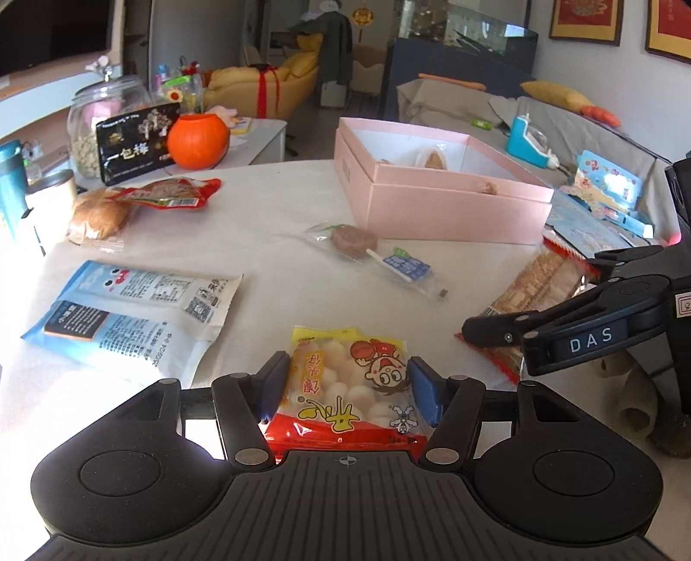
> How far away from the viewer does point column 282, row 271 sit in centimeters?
22.5 cm
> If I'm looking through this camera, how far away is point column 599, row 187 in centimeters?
84.1 cm
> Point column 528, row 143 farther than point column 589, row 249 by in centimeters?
43.3 cm
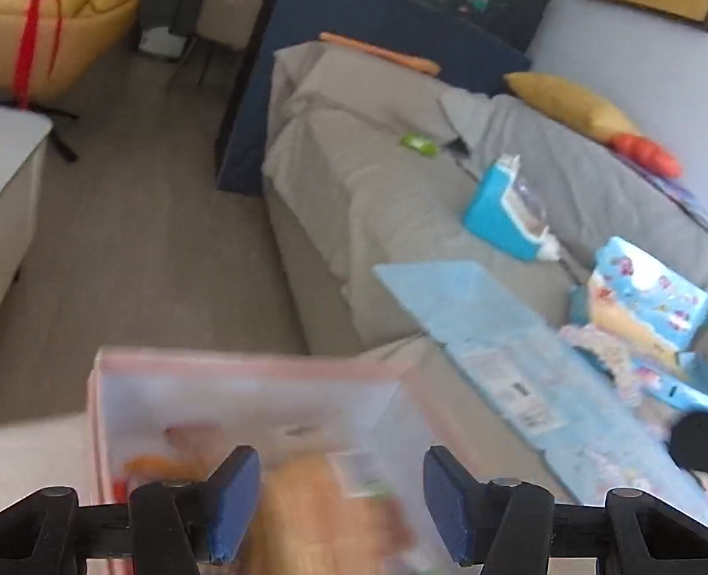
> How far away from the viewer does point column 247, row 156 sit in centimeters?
193.1 cm
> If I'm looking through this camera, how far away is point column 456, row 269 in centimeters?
92.8 cm
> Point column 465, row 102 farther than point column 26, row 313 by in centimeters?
70.9 cm
